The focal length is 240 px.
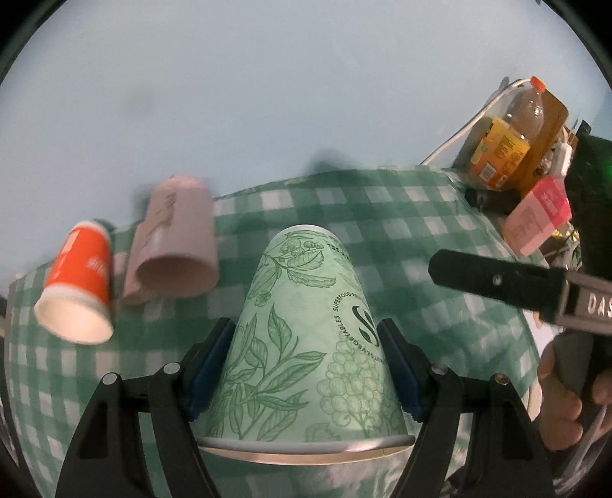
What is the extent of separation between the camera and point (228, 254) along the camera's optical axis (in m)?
0.234

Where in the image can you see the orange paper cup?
[77, 283]

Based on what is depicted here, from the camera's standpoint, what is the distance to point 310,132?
24.0 cm

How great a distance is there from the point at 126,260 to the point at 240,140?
18.7cm

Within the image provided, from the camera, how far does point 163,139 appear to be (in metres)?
0.178

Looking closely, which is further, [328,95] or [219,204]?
[219,204]

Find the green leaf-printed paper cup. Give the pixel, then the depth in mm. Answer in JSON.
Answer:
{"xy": [309, 344], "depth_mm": 73}

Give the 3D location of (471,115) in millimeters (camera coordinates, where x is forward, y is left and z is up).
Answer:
(265, -280, 238)

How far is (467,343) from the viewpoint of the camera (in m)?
0.206

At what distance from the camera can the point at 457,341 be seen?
20.7 centimetres

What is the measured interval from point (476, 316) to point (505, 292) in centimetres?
20.1

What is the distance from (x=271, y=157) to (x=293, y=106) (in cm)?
6.8

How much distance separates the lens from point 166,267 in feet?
0.581

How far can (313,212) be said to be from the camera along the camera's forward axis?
274 millimetres

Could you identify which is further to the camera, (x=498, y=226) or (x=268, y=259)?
(x=498, y=226)

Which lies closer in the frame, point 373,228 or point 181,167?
point 181,167

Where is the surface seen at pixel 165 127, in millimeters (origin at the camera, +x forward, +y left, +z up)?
(169, 132, 124)

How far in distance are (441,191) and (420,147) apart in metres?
0.079

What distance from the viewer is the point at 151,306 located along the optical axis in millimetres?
194
